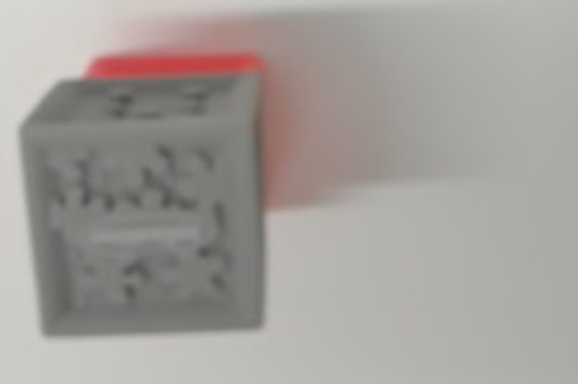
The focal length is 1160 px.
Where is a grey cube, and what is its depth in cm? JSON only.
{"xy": [143, 169], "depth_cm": 27.3}
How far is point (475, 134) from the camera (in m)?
0.377
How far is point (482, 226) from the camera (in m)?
0.385
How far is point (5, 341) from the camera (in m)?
0.401
